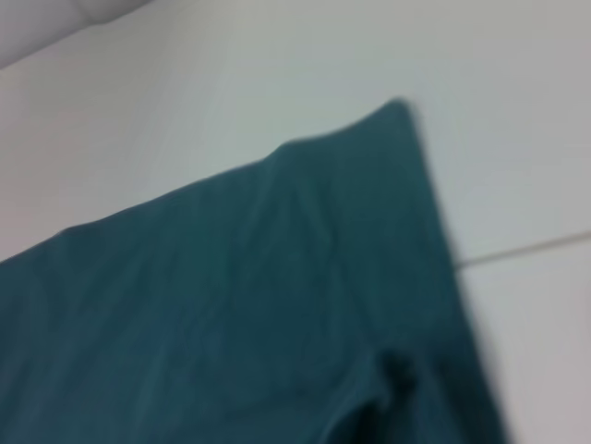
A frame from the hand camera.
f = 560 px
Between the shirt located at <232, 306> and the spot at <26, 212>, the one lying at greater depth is the spot at <26, 212>.
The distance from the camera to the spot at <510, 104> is 40.6 centimetres.
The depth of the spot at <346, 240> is 39.9 centimetres.
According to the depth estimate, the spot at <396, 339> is 32.9 centimetres from the camera.
